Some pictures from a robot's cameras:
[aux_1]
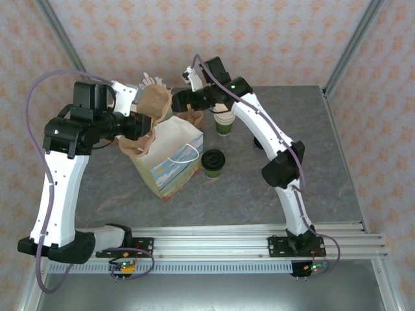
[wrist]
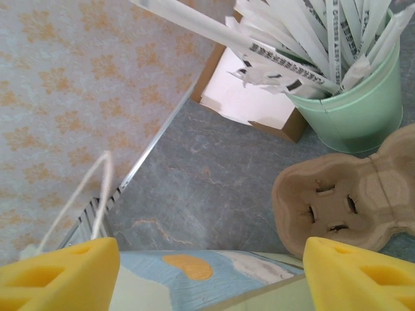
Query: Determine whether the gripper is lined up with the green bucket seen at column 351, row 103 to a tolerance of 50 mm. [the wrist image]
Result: no
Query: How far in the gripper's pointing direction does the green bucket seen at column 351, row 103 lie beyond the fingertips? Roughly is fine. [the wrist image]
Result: approximately 148 mm
